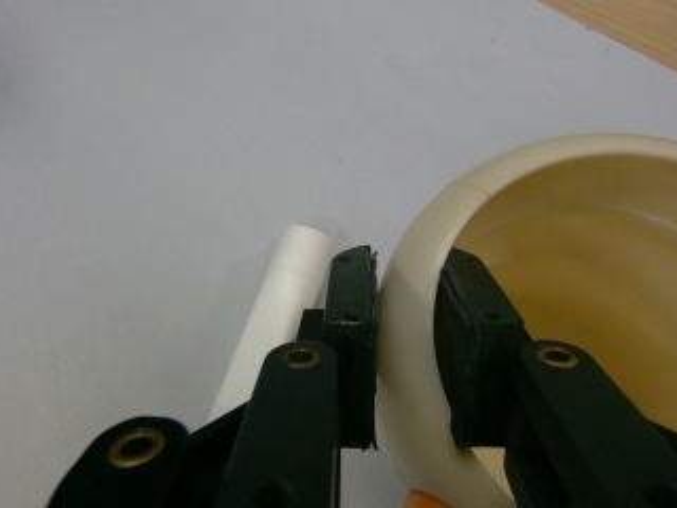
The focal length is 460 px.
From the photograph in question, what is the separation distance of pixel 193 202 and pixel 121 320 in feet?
0.22

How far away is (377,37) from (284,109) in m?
0.08

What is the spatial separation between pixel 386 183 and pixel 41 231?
17.5 centimetres

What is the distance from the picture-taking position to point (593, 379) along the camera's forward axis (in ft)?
0.20

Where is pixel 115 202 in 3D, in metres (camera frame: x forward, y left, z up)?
(0.242, 0.115, 0.027)

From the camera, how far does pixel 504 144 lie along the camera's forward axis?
0.765ft

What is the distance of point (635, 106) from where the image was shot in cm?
23.6

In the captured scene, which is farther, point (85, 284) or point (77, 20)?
point (77, 20)

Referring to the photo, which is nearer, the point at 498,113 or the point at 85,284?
the point at 85,284

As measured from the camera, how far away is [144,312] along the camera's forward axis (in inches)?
8.22

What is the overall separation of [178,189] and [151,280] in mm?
52

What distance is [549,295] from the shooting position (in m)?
0.15

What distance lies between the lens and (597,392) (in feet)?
0.19

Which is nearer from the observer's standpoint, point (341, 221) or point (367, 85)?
point (341, 221)

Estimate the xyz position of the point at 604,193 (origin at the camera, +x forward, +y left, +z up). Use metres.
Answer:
(0.108, -0.065, 0.015)

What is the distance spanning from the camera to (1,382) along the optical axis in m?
0.20

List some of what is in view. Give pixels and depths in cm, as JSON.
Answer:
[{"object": "tube", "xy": [280, 307], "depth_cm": 17.9}, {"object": "bowl", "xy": [644, 242], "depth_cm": 12.0}]

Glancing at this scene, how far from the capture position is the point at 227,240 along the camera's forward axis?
0.732 feet
